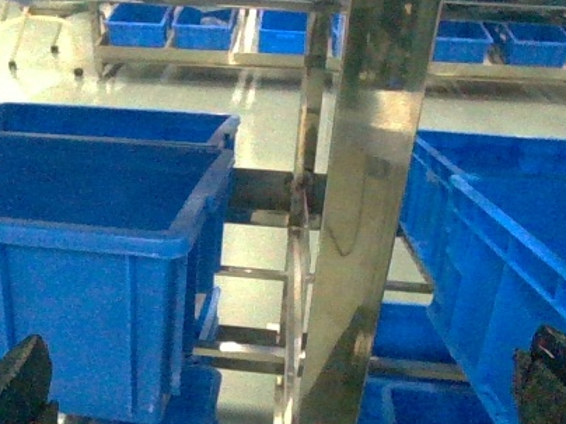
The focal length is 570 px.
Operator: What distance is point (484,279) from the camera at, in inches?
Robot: approx. 21 inches
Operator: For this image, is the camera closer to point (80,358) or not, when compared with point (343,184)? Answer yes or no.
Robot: no
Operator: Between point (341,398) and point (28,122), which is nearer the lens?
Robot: point (341,398)
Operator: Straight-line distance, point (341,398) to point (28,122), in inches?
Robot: approx. 36 inches
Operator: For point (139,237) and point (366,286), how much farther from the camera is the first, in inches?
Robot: approx. 3 inches
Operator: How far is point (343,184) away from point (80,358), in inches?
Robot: approx. 11 inches
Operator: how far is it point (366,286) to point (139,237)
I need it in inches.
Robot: approx. 7 inches
